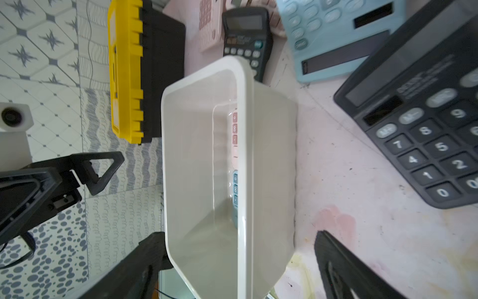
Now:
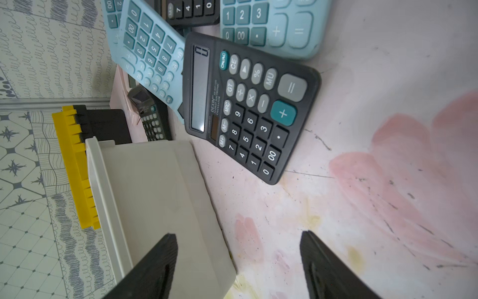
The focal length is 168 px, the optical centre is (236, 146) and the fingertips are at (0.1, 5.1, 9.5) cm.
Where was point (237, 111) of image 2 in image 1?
[461, 109]
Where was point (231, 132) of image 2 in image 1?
[415, 128]
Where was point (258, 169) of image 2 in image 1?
[433, 185]
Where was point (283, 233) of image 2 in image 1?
[401, 252]
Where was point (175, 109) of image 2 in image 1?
[298, 57]
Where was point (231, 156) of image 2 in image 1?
[387, 153]
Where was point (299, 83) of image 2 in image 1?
out of view
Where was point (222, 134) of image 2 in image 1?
[393, 124]
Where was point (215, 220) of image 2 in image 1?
[292, 196]
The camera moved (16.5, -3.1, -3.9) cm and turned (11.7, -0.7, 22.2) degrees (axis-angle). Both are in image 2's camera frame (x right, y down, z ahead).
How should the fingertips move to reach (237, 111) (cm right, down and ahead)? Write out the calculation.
Same point in image 1: (461, 109)
Lens distortion: small
Without the rotation = (461, 109) rotated by (-11.7, 0.7, -22.2) degrees = (428, 65)
Parallax in x = 428 - 237 = 191 px
Pixels from centre = 428 - 236 = 192 px
Depth = (focal length * move right - pixels from centre * move ahead) / parallax = (168 * 16.5 - 192 * (-3.9)) / 191 = (2772 - (-748.8)) / 191 = 3520.8 / 191 = 18.4 cm
Right of the camera ~ 0.1 cm
Down from the camera ~ -3.6 cm
From the fingertips = (right, down, depth) - fingertips = (0.1, -3.6, 18.4) - (0.1, 5.1, 9.5) = (0.0, -8.7, 8.9) cm
Would the fingertips close on that exact spot? no
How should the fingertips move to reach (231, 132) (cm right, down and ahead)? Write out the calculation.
Same point in image 1: (415, 128)
Lens distortion: small
Without the rotation = (415, 128) rotated by (-11.7, 0.7, -22.2) degrees = (399, 97)
Parallax in x = 399 - 231 = 168 px
Pixels from centre = 399 - 236 = 163 px
Depth = (focal length * move right - pixels from centre * move ahead) / parallax = (168 * 16.5 - 163 * (-3.9)) / 168 = (2772 - (-635.7)) / 168 = 3407.7 / 168 = 20.3 cm
Right of the camera ~ -0.7 cm
Down from the camera ~ -1.5 cm
From the fingertips = (right, down, depth) - fingertips = (-0.7, -1.5, 20.3) - (0.1, 5.1, 9.5) = (-0.8, -6.6, 10.8) cm
Would the fingertips close on that exact spot? no
